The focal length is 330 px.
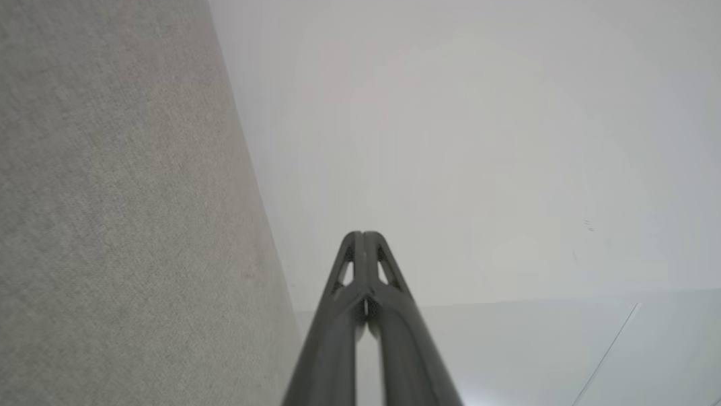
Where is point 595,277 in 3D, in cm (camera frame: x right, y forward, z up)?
(51.8, 71.4, -16.5)

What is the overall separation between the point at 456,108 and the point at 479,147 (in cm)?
8.5

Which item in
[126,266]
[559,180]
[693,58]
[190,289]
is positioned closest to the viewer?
[126,266]

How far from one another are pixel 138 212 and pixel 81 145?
5.2 cm

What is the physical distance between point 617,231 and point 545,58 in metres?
0.396

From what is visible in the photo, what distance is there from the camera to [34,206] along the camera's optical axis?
0.138 meters

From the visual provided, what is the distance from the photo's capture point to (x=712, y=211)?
1.939ft

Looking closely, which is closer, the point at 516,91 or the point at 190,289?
the point at 190,289

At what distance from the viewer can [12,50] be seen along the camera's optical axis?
12.7 centimetres

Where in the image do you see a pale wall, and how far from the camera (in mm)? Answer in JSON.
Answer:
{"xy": [474, 127], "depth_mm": 549}

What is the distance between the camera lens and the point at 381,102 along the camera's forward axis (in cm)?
54.1

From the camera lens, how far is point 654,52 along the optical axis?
42.9 centimetres

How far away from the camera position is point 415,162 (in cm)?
59.8

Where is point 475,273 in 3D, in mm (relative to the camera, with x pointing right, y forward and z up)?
(256, 734, -155)

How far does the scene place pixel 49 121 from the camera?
0.144 meters

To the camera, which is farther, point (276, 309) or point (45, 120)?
point (276, 309)

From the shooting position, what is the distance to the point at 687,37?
41.1cm

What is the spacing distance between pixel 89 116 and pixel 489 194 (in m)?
0.592
